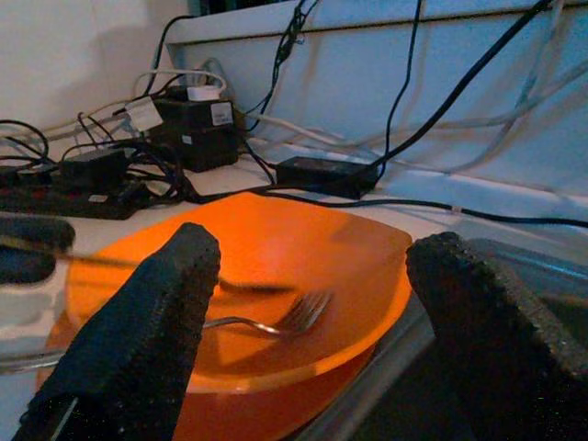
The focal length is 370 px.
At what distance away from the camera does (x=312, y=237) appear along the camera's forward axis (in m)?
0.28

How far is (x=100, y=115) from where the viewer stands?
671 mm

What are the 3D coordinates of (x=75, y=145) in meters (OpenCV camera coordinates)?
(-0.392, -0.124, 0.651)

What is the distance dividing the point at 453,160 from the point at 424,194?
4.9cm

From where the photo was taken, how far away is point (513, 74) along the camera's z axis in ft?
1.08

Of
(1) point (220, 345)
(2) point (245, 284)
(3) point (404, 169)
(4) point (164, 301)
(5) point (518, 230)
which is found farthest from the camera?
(3) point (404, 169)

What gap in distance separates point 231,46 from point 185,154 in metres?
0.20

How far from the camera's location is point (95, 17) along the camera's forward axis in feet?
2.08

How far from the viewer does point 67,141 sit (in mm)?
639

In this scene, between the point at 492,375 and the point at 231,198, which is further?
the point at 231,198

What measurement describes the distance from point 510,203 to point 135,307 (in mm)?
400

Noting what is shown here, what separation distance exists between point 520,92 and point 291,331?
0.30m

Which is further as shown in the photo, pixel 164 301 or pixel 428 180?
pixel 428 180

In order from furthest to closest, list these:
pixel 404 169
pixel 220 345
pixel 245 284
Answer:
pixel 404 169 > pixel 245 284 > pixel 220 345

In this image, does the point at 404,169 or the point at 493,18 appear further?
the point at 404,169

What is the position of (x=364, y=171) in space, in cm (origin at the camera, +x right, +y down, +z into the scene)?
(8.2, -5.0, 42.5)

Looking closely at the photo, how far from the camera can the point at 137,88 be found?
70.5 centimetres

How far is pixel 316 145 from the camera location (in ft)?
1.76

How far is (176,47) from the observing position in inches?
28.40

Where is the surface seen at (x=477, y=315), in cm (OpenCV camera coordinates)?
(3.7, 2.0, 7.3)

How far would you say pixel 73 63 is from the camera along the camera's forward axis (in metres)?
0.63

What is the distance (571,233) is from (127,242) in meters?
0.38

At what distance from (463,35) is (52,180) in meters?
0.50
